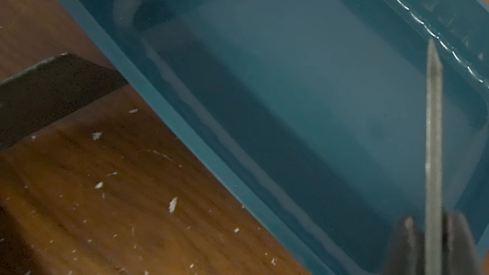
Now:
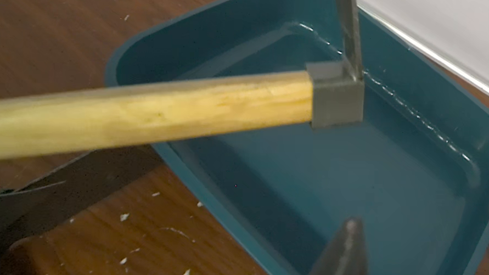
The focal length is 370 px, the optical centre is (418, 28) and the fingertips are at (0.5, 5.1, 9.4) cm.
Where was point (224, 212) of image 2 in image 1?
[202, 145]
